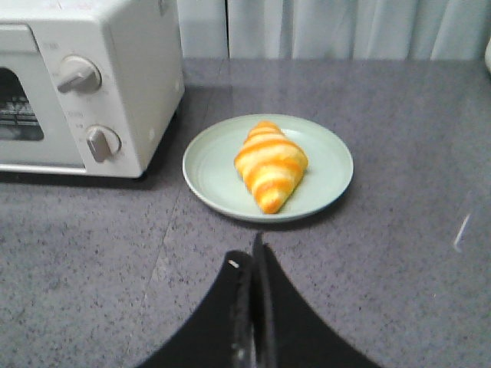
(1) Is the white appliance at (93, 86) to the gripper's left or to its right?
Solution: left
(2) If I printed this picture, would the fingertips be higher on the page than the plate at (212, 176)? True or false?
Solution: False
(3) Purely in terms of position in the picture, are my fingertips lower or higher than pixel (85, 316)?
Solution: Higher
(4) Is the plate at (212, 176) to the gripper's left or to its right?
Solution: left
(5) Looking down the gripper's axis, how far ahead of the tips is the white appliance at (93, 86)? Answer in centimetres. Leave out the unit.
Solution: 25.4
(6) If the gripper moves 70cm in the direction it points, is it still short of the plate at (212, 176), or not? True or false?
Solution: False
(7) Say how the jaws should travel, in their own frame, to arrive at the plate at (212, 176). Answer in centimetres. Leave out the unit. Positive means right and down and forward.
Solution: -4.3, 9.1, 32.7
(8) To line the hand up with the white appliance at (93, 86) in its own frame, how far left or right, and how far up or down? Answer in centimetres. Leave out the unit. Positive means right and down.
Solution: -14.2, -2.5
